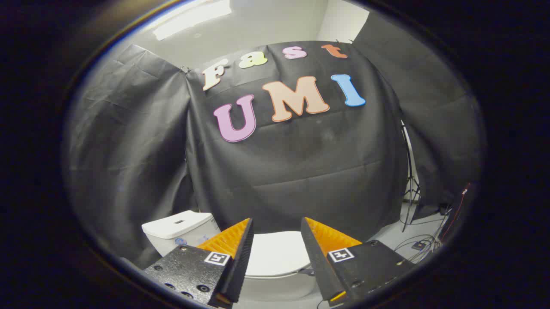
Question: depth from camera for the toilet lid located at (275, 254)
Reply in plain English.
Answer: From the lens, the toilet lid located at (275, 254) is about 14.7 in away.

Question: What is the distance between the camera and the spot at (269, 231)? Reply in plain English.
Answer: In this image, the depth of the spot at (269, 231) is roughly 27.2 in.

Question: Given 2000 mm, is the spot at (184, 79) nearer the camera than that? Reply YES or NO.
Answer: YES

